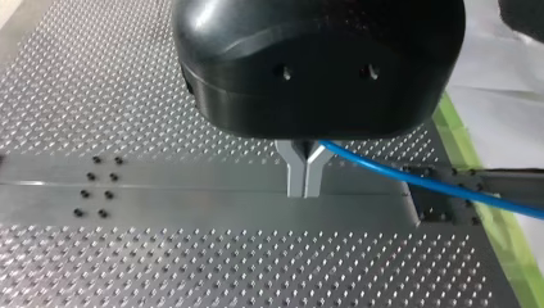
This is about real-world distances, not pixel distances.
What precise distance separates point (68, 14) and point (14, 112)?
292 millimetres

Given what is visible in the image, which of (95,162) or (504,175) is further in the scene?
(504,175)

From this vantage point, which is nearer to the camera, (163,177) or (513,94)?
(163,177)

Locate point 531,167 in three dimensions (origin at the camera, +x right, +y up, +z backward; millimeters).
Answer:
(406, -2, -622)

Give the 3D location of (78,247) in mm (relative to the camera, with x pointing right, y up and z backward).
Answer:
(-236, -97, -467)

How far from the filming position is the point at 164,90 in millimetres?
664

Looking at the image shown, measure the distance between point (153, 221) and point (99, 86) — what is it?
11.55 inches

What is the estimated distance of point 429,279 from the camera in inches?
18.91

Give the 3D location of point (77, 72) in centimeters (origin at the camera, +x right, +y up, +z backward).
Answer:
(-34.2, 16.1, -67.5)

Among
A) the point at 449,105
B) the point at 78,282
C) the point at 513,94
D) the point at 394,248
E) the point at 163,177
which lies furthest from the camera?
the point at 513,94

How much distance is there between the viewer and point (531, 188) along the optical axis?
0.600 meters

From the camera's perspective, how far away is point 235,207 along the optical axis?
1.718 ft

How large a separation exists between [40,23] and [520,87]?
947 millimetres

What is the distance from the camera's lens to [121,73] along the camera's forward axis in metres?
0.683

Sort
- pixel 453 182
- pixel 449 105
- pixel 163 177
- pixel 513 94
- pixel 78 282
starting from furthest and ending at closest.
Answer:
pixel 513 94 → pixel 449 105 → pixel 453 182 → pixel 163 177 → pixel 78 282

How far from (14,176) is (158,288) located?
0.262 meters

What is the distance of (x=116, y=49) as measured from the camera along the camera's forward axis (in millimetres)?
728

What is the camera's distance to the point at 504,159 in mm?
628

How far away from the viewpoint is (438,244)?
513 mm

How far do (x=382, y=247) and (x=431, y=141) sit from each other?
23.0 centimetres

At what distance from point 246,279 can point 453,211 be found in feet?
1.003

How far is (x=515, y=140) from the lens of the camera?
66.0cm

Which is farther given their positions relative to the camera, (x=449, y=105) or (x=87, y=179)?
(x=449, y=105)
